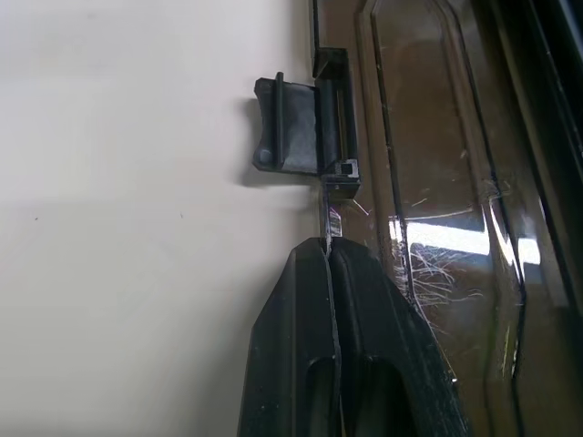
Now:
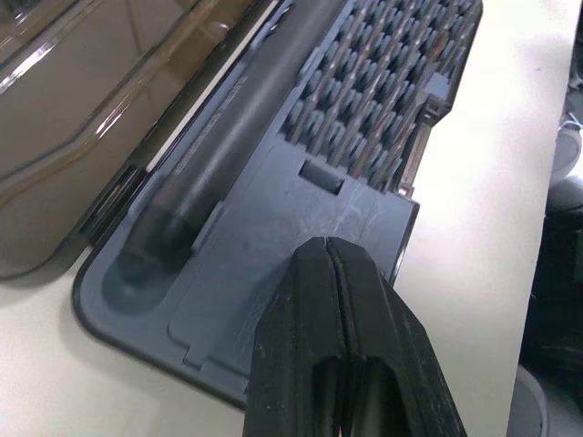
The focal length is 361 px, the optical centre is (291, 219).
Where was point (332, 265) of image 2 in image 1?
on the gripper
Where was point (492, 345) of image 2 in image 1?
out of view
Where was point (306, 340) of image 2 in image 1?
on the gripper
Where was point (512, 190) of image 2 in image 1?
out of view
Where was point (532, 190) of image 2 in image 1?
out of view
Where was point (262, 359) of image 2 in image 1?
on the gripper
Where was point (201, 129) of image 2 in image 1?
out of view
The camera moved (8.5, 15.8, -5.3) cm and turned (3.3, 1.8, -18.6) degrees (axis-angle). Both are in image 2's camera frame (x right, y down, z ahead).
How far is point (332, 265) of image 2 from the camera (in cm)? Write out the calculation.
Match in image 1: it moves with the camera, so can't triangulate
Depth ≈ 7.8 cm
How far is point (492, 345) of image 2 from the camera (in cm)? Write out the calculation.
Match in image 1: out of view, so can't triangulate
Depth ≈ 12.4 cm
